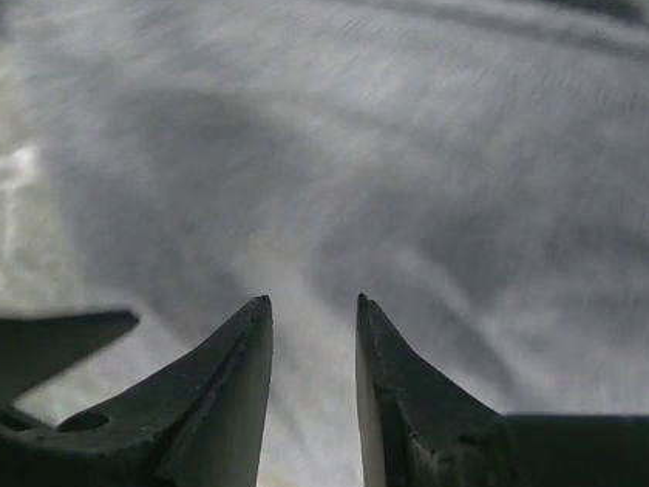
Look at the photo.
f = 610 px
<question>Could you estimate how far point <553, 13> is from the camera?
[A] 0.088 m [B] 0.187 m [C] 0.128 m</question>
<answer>[C]</answer>
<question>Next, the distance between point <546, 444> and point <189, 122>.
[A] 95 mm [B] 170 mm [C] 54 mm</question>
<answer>[B]</answer>
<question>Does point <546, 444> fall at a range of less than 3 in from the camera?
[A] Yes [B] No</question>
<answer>[A]</answer>
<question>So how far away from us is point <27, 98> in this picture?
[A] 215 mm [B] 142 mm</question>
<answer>[A]</answer>
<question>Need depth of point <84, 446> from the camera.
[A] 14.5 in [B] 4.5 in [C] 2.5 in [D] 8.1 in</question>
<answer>[C]</answer>
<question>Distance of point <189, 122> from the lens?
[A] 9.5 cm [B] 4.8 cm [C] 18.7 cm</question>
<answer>[C]</answer>
